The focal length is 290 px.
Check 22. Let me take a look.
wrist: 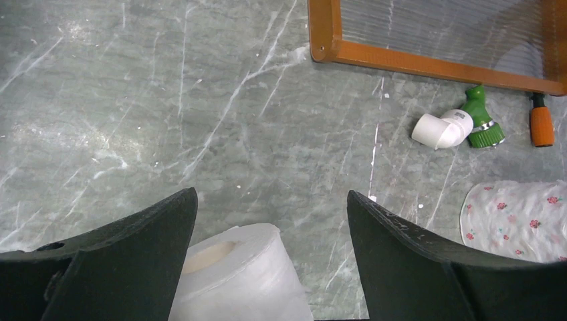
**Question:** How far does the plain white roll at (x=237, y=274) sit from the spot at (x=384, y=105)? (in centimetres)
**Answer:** I'd say 26.6 cm.

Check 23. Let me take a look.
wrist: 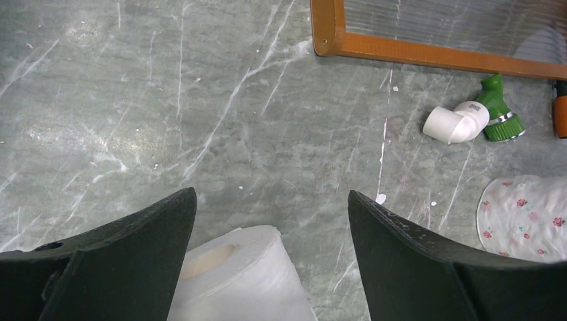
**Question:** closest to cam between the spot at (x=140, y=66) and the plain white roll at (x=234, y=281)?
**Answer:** The closer one is the plain white roll at (x=234, y=281).

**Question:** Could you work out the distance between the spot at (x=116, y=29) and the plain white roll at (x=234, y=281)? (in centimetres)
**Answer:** Approximately 20.9 cm.

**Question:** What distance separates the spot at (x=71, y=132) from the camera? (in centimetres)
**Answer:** That's 20.9 cm.

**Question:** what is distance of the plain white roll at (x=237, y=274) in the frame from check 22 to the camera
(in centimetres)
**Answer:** The camera is 15.9 cm from the plain white roll at (x=237, y=274) in the frame from check 22.

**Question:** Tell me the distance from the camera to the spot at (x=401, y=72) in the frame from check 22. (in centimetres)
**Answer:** Approximately 35.7 cm.

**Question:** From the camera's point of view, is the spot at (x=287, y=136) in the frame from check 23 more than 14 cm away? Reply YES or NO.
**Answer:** YES

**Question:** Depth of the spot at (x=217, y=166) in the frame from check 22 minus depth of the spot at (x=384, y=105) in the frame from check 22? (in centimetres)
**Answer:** Looks like -8.7 cm.

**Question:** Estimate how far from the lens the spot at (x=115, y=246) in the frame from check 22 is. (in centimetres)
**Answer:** The camera is 7.5 cm from the spot at (x=115, y=246) in the frame from check 22.

